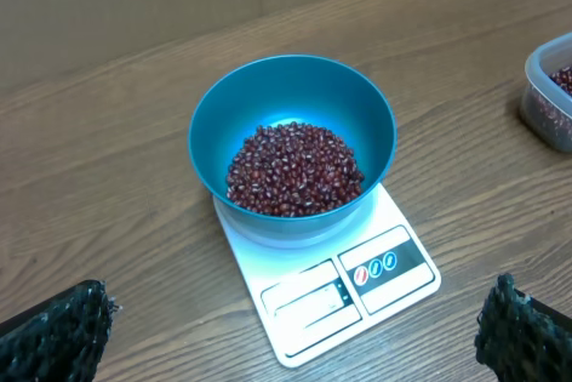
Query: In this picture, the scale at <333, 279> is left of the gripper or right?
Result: right
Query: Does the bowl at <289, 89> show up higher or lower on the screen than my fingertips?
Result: higher
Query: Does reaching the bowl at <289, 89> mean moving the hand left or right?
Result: left
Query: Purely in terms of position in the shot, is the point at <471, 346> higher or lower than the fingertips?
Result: lower
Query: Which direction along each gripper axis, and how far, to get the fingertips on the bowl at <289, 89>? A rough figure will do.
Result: left: 1 cm, down: 3 cm, forward: 31 cm
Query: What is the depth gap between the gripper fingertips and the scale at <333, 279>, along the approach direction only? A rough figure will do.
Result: 18 cm
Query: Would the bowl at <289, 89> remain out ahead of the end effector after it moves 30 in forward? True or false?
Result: false
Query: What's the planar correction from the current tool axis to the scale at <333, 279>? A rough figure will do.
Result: right: 3 cm, down: 16 cm
